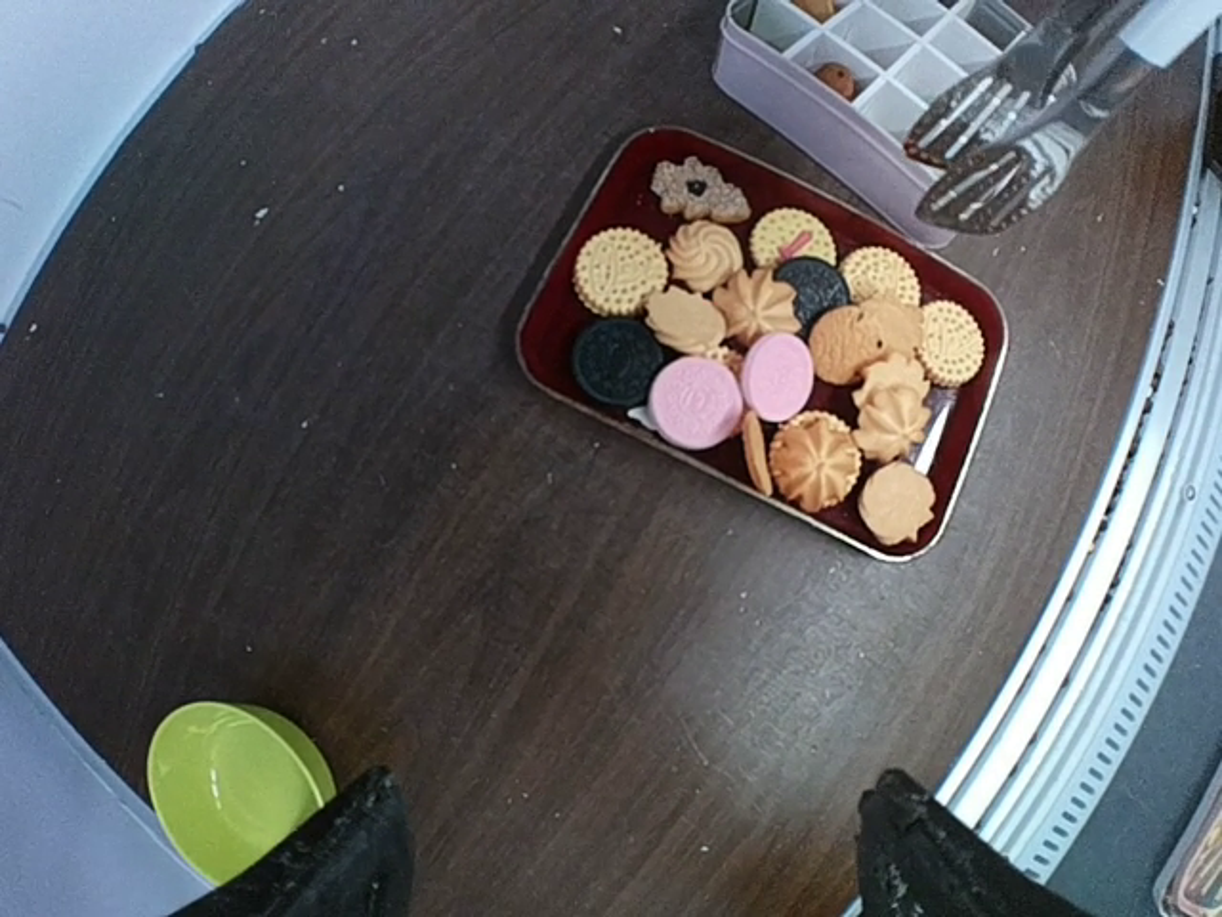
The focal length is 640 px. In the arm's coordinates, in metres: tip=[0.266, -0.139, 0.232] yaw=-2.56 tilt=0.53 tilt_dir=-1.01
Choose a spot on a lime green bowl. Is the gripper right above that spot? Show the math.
Lime green bowl: at (239, 774)
Going straight down, the gripper lands at: (631, 631)
Gap right in the image ≈ -0.220 m
Gap up in the image ≈ -0.092 m
Image right, in the arm's axes = (cos(yaw), sin(yaw)) = (cos(-2.56), sin(-2.56)) = (-0.836, -0.549)
Image up, in the arm's axes = (-sin(yaw), cos(yaw)) = (0.549, -0.836)
Move = gap right × image right + gap up × image up = -0.220 × (-0.836, -0.549) + (-0.092) × (0.549, -0.836) = (0.133, 0.198) m
Goal = tip + move = (0.266, -0.139) + (0.133, 0.198) = (0.399, 0.059) m
Distance to move = √(0.133² + 0.198²) = 0.239 m
Lined up (within 0.02 m)? 0.239 ≥ 0.02, so no
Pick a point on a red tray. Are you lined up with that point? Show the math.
Red tray: at (621, 199)
Going straight down, the gripper lands at: (631, 631)
Gap right in the image ≈ -0.005 m
Gap up in the image ≈ 0.227 m
Image right, in the arm's axes = (cos(yaw), sin(yaw)) = (cos(-2.56), sin(-2.56)) = (-0.836, -0.549)
Image up, in the arm's axes = (-sin(yaw), cos(yaw)) = (0.549, -0.836)
Move = gap right × image right + gap up × image up = -0.005 × (-0.836, -0.549) + 0.227 × (0.549, -0.836) = (0.129, -0.187) m
Goal = tip + move = (0.266, -0.139) + (0.129, -0.187) = (0.395, -0.326) m
Distance to move = √(0.129² + (-0.187)²) = 0.227 m
Lined up (within 0.02 m)? 0.227 ≥ 0.02, so no
